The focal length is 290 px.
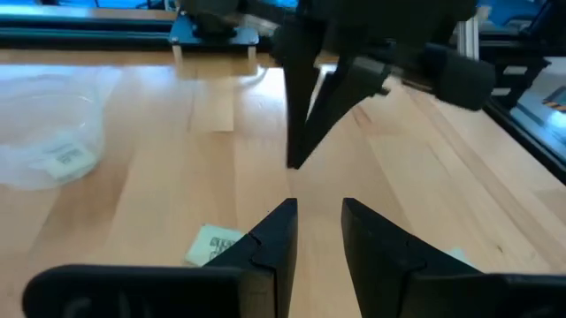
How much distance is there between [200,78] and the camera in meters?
0.393

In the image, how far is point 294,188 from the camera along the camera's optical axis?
10.36 inches

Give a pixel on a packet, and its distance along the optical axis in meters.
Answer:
[65, 159], 0.228 meters

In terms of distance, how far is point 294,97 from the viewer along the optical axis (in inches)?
7.11

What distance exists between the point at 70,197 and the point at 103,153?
5.2 cm

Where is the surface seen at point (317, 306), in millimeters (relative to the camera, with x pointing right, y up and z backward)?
(22, -96, -189)

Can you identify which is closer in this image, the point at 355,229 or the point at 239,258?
the point at 239,258

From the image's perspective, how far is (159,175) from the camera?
25.9 cm

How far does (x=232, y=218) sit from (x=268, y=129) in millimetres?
125

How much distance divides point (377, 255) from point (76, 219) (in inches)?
9.27

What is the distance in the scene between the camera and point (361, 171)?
0.288 metres

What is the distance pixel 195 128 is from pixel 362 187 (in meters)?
0.186

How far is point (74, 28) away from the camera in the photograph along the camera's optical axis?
0.421 m

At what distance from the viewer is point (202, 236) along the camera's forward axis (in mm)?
218

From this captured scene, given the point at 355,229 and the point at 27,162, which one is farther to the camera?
the point at 27,162

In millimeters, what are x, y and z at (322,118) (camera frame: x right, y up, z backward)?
(24, 28, -187)

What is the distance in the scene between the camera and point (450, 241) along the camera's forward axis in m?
0.236

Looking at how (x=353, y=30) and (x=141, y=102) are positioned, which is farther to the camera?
(x=141, y=102)
